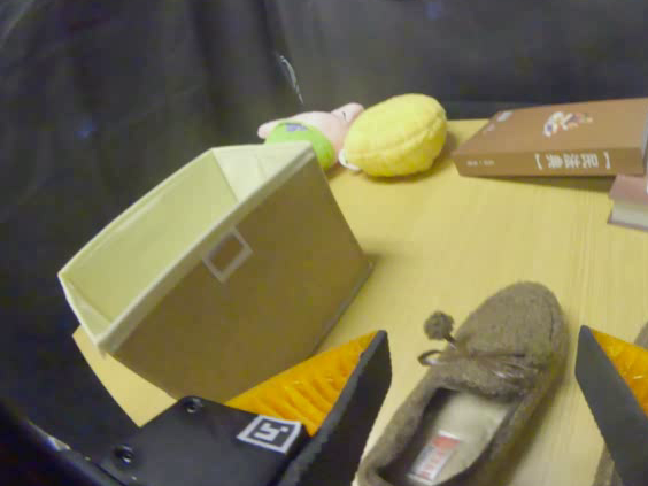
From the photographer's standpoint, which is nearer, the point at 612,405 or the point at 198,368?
the point at 612,405

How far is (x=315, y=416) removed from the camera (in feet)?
0.33

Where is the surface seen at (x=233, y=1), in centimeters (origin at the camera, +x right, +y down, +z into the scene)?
(-35.7, -74.5, 87.9)

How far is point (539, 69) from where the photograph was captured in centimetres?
64.0

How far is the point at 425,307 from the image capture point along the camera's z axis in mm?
365

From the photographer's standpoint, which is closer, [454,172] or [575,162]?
[575,162]

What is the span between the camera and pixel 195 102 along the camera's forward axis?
0.90m

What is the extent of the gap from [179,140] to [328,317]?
728 millimetres

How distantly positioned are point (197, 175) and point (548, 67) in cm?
73.7

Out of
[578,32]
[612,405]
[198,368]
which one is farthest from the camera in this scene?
[578,32]

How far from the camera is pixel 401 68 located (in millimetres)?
875

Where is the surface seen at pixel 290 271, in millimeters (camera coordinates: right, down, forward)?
(-32, 30, 344)

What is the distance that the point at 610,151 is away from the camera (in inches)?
12.44

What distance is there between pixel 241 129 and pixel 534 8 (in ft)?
2.73

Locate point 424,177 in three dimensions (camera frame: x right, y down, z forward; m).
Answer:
(0.152, -0.115, 0.553)

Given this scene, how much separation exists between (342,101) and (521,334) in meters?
1.04

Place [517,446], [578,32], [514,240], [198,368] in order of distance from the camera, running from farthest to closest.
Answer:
[578,32] > [514,240] > [198,368] > [517,446]

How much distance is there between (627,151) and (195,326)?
1.518 feet

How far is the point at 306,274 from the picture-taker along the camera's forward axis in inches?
14.22

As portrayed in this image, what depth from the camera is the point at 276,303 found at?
0.34 metres

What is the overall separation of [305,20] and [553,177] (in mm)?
927

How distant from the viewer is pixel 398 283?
410mm

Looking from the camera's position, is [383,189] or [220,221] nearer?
[220,221]
